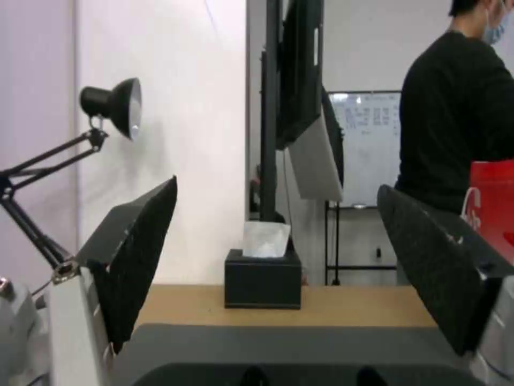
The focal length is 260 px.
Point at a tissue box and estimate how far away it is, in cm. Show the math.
Pixel: (257, 283)
Edges: (225, 278), (301, 280)
Apparent span = sqrt((301 - 225)**2 + (280 - 278)**2) = 76 px
Actual span ~ 20.0 cm
Distance from the camera = focal length * actual span / apparent span = 260 * 20.0 / 76 = 68.4 cm
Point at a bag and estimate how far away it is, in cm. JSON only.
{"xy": [488, 208], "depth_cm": 47.0}
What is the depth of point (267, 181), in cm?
97.4
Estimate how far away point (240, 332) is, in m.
0.578
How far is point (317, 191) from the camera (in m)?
2.020
